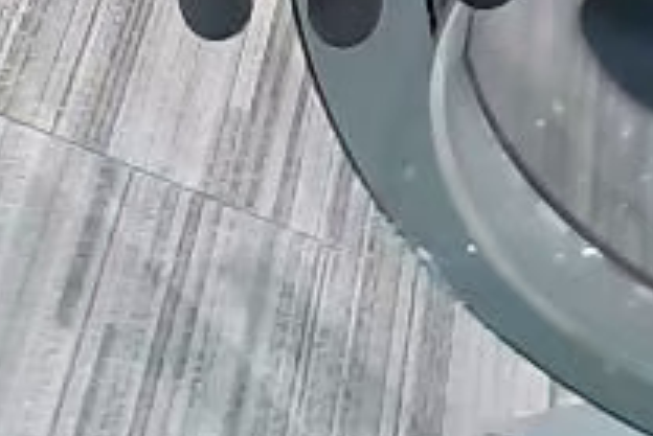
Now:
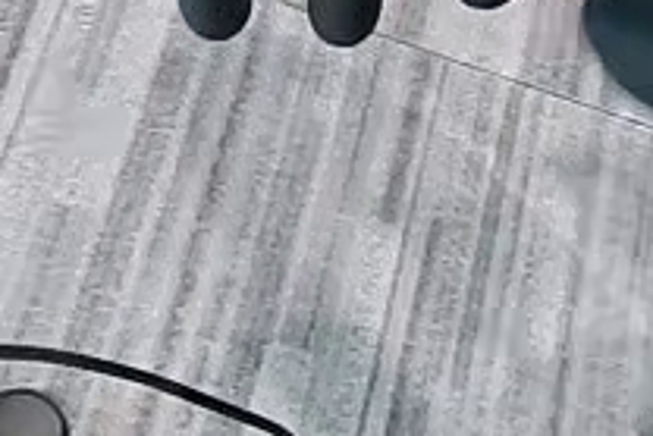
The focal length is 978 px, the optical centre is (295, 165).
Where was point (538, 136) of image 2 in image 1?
[214, 245]
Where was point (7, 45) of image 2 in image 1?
out of view
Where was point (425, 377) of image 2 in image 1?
out of view
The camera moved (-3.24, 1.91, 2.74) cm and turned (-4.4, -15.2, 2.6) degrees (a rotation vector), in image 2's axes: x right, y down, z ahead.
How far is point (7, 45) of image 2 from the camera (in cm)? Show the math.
In image 1: out of view, so can't triangulate
Estimated depth ~ 56.8 cm
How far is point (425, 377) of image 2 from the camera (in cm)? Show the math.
In image 1: out of view, so can't triangulate
Estimated depth ~ 56.5 cm
